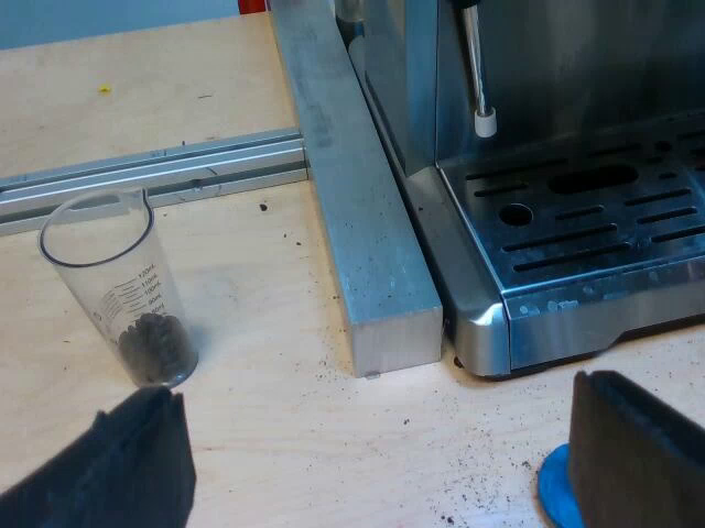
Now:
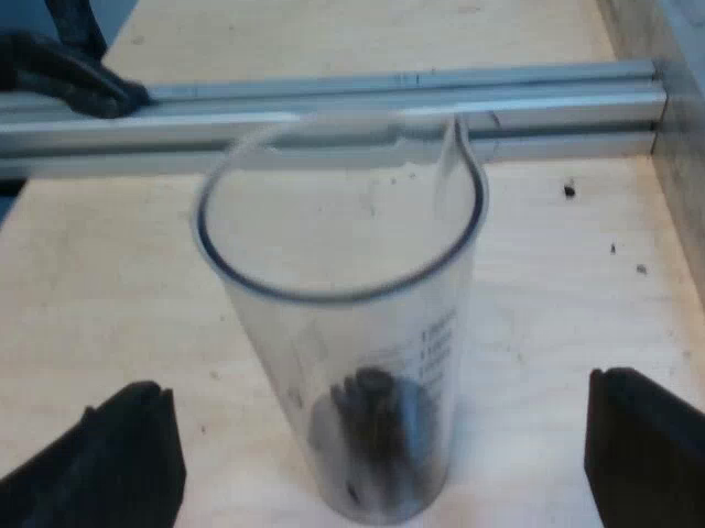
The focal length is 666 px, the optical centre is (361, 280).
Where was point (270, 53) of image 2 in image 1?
[72, 143]
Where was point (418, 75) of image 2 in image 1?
[165, 151]
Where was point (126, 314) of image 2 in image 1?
[6, 320]
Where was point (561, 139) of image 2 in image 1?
[255, 178]
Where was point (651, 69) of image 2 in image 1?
[297, 133]
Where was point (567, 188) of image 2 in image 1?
[262, 205]
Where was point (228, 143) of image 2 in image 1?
[52, 209]
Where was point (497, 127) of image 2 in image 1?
[217, 176]
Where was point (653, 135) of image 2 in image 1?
[305, 169]
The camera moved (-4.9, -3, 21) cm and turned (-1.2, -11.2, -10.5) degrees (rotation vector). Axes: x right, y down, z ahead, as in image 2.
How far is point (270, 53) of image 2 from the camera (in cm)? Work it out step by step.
Match in image 1: (72, 143)
Lens distortion: small
Without the rotation = (72, 143) rotated by (1.2, 11.2, 10.5) degrees = (243, 101)
Disparity in y = 101 − 53 = 48 px
Pixels from centre = 101 − 280 = -179 px
Depth = (focal length × move down − pixels from centre × move ahead) ÷ disparity = (666 × (-3) − (-179) × 21) ÷ 48 = (-1998 − (-3759)) ÷ 48 = 1761 ÷ 48 = 36.7 cm
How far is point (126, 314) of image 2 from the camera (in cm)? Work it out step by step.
Match in image 1: (6, 320)
Lens distortion: small
Without the rotation = (6, 320) rotated by (1.2, 11.2, 10.5) degrees = (159, 255)
Disparity in y = 255 − 314 = -59 px
Pixels from centre = 255 − 280 = -25 px
Depth = (focal length × move down − pixels from centre × move ahead) ÷ disparity = (666 × (-3) − (-25) × 21) ÷ (-59) = (-1998 − (-525)) ÷ (-59) = -1473 ÷ (-59) = 25.0 cm
